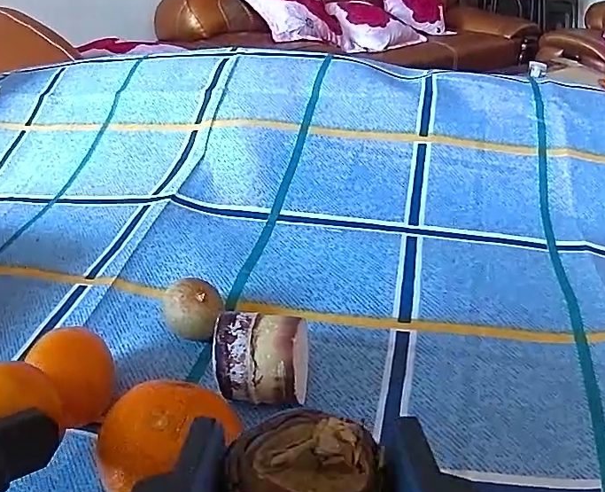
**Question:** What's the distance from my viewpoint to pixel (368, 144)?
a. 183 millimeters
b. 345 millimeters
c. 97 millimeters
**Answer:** b

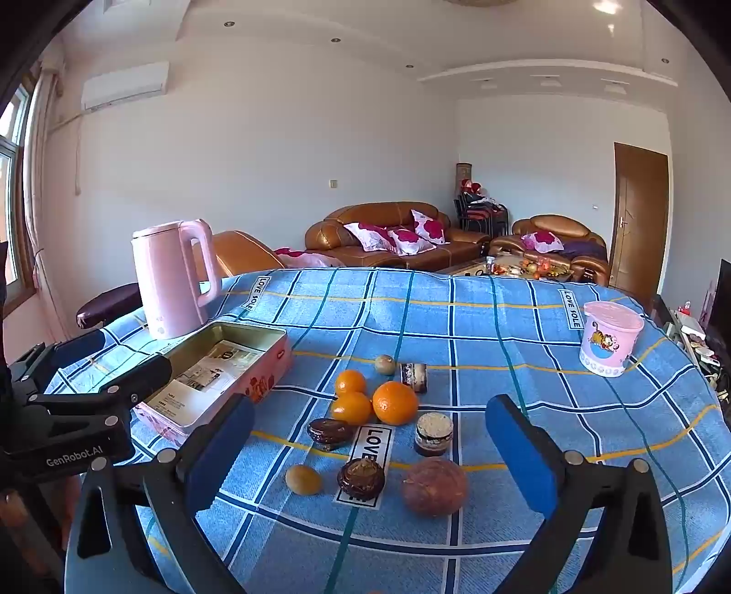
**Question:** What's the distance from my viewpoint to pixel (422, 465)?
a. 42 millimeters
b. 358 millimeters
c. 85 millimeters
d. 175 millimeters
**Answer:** d

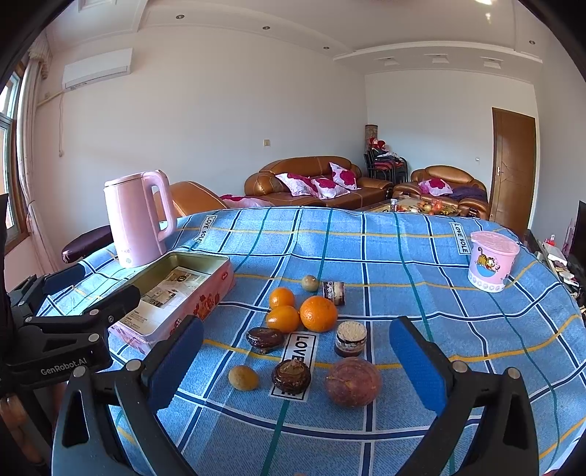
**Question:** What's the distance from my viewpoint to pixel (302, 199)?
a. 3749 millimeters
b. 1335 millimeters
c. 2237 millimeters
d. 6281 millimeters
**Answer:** c

